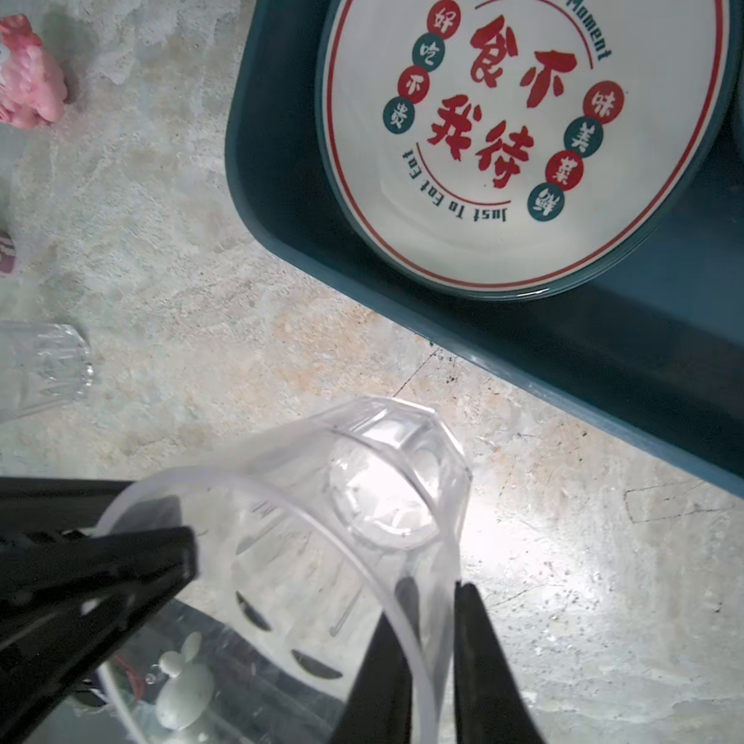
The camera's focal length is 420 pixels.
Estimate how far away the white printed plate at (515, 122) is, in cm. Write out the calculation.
True span ≈ 18.4 cm
Edge pixels: (322, 149), (700, 149)
Span in pixels = 700 − 322 = 378 px
Depth = focal length × true span ÷ span in pixels = 420 × 18.4 ÷ 378 = 20.4 cm
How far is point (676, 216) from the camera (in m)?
0.223
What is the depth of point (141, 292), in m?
0.335
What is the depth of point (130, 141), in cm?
32.2
